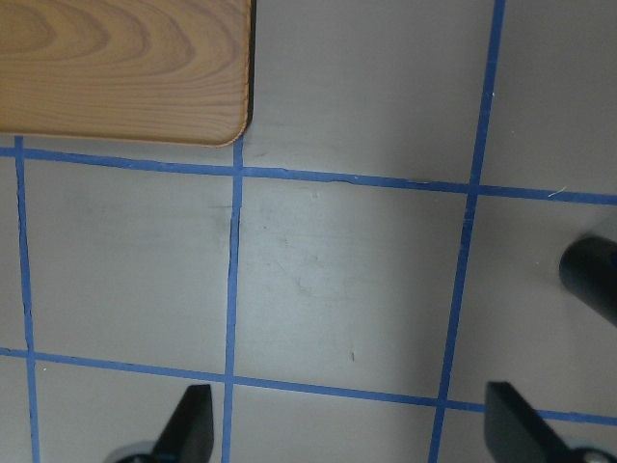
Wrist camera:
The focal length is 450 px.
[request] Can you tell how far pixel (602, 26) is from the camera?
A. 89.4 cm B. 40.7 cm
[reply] B
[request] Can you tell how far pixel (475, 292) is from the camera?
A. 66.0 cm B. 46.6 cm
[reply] B
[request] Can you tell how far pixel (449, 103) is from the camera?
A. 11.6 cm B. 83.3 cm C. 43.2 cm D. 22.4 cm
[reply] C
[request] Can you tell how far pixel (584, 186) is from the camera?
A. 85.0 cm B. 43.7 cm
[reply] B
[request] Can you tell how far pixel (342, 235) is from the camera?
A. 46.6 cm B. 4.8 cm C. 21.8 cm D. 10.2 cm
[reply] A
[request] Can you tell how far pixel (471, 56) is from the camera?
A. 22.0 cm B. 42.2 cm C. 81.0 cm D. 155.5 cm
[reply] B
